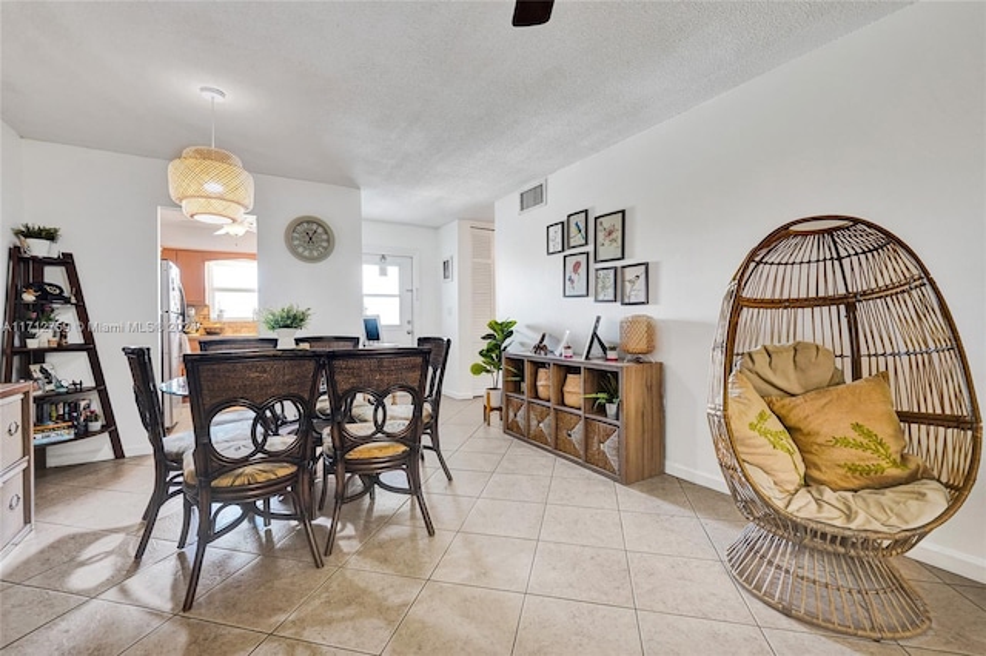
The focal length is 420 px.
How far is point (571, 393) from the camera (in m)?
3.148
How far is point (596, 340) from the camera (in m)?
3.160
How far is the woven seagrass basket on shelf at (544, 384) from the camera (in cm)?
346.5
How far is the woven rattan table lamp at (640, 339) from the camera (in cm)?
290.4
